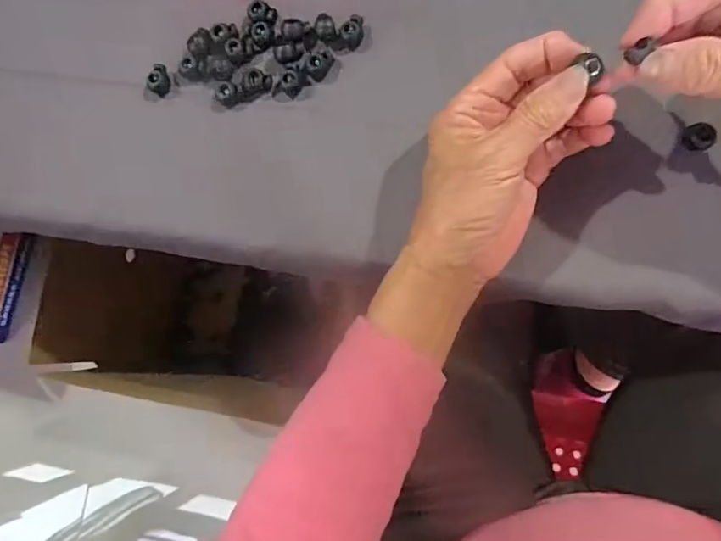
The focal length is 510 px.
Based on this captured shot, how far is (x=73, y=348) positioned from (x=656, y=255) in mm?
663

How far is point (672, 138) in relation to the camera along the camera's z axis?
0.976ft

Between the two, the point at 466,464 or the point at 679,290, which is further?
the point at 466,464

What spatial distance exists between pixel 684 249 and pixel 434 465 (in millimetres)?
247

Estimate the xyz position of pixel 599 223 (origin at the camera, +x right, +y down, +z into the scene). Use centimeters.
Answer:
(13.7, -2.7, 29.4)

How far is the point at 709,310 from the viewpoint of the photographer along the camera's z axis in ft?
0.943

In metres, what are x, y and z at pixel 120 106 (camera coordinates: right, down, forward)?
(-0.223, -0.153, 0.476)

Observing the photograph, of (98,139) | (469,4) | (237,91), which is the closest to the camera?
(237,91)

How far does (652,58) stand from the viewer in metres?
0.227

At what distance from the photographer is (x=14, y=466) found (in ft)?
6.894

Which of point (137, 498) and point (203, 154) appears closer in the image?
point (203, 154)

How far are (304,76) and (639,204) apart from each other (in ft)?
0.714

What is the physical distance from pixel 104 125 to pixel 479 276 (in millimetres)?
375

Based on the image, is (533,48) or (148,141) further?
(148,141)

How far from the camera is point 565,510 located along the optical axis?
352 millimetres

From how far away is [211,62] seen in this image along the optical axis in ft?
1.116

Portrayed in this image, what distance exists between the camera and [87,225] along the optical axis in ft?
1.095

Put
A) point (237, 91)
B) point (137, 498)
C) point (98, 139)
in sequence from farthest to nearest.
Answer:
1. point (137, 498)
2. point (98, 139)
3. point (237, 91)

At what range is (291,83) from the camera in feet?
1.095

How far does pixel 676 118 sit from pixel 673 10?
97 millimetres

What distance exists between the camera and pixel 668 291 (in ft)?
0.952

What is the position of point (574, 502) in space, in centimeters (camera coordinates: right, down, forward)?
(15.1, 16.4, 36.1)

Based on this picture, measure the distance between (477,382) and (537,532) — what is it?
115mm
